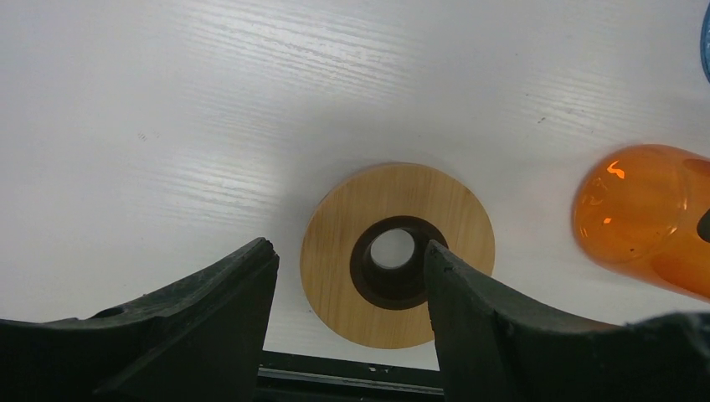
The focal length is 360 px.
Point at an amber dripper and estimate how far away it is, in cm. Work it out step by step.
Position in the image: (642, 203)
Endpoints: (641, 145), (641, 279)
Size in pixels = 279 - 145 = 134 px
Actual size: about 8.7 cm
Distance = focal length * actual size / size in pixels = 360 * 8.7 / 134 = 23.4 cm
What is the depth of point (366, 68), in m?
0.213
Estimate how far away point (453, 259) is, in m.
0.117
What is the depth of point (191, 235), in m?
0.230
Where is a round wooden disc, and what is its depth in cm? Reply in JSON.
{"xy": [403, 188], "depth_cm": 20.9}
